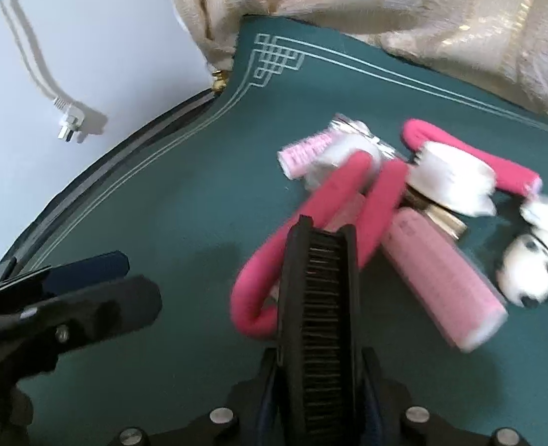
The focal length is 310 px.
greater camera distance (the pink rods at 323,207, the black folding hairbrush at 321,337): pink rods
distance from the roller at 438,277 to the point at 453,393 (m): 0.050
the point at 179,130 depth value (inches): 16.6
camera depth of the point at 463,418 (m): 0.086
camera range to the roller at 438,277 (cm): 11.5
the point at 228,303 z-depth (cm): 16.5
